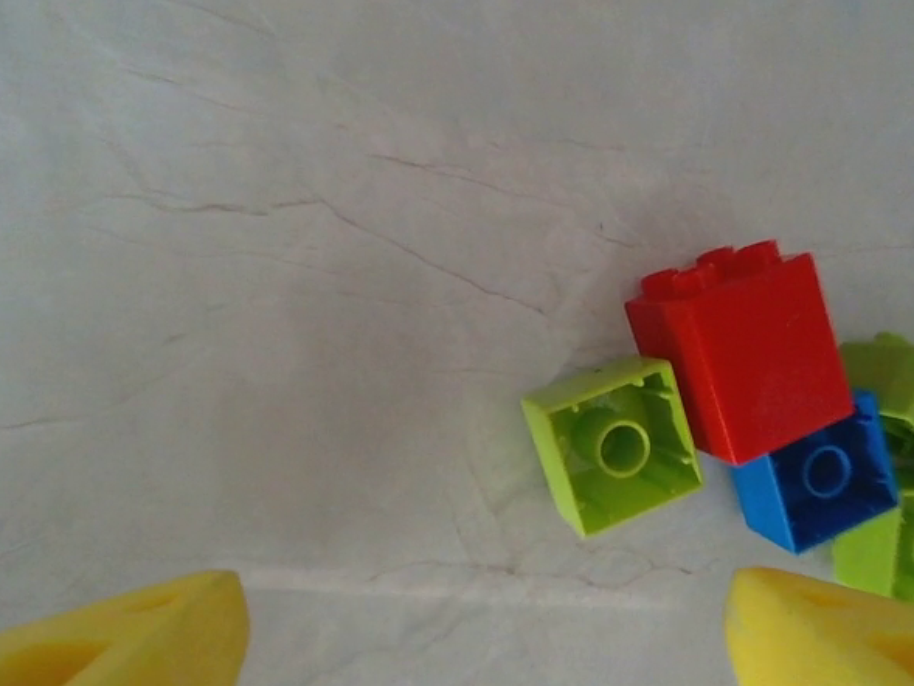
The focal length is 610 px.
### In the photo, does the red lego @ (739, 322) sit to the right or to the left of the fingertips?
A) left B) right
B

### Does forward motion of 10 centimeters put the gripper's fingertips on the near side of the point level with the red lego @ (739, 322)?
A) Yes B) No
B

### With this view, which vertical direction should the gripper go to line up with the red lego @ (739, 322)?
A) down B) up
B

